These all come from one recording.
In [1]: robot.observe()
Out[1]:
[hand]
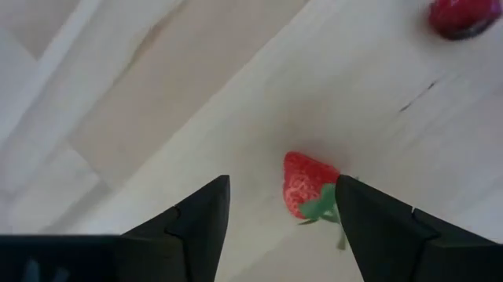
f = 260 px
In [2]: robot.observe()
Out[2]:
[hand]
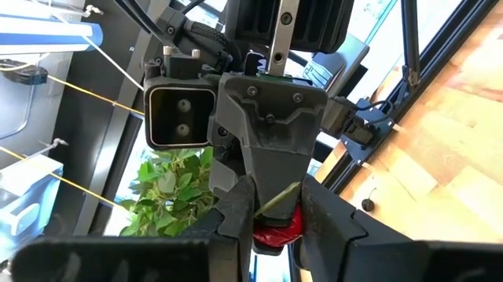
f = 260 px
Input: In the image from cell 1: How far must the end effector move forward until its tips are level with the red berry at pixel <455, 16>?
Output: 38 mm
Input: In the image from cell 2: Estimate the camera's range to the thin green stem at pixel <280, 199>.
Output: 98 mm
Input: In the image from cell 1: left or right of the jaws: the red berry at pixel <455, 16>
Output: right
